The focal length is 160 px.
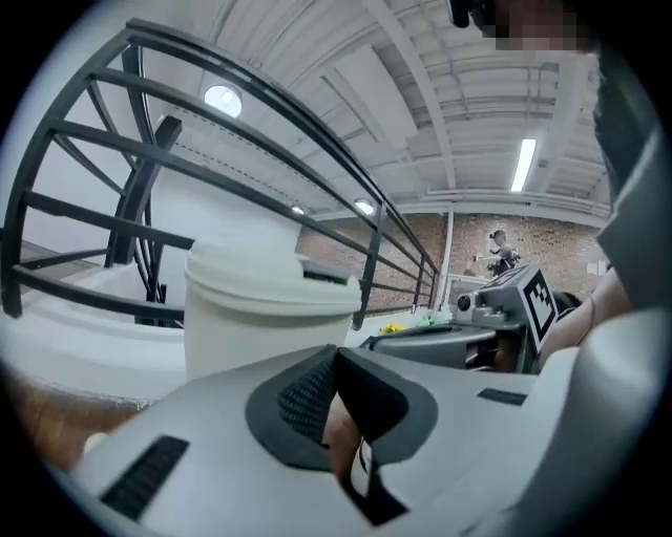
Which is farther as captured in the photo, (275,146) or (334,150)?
(334,150)

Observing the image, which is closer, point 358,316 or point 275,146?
point 275,146

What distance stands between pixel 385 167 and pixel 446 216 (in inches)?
85.87

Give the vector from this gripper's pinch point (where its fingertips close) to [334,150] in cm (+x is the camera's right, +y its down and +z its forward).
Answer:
(-2.1, -61.8, 55.6)

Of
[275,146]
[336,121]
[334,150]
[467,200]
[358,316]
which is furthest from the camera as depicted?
[467,200]

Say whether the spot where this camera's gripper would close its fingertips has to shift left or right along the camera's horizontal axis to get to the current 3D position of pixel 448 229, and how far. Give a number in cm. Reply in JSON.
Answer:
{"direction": "right", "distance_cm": 292.5}

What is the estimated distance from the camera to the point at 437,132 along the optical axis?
6.563 feet

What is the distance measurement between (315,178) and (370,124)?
280.0cm

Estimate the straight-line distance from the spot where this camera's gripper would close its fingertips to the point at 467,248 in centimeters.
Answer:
472.1

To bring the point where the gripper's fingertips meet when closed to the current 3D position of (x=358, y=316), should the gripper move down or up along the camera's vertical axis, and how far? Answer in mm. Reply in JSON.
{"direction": "down", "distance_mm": 274}

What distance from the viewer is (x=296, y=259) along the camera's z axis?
5.71 inches

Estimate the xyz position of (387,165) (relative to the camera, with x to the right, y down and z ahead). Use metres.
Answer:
(1.255, -2.529, 3.434)

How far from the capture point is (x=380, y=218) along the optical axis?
1079 millimetres

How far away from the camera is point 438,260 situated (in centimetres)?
381.0

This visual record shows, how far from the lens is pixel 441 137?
2.073m

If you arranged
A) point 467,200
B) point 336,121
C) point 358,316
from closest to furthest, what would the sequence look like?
point 358,316 < point 336,121 < point 467,200

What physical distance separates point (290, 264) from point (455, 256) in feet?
15.184

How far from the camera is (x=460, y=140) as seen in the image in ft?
7.022

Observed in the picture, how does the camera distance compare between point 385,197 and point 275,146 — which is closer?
point 275,146

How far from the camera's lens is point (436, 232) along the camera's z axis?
3.960 m

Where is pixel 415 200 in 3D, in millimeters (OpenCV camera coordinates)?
(2337, -1991, 4273)

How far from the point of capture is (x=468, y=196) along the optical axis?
3.110m

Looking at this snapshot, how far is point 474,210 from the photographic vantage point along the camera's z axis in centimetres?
327.0

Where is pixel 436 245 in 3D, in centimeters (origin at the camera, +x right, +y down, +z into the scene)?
(270.3, -57.9, 390.5)

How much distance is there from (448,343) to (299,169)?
692 millimetres

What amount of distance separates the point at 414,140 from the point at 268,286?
155.81 inches

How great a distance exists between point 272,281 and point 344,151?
33.13 inches
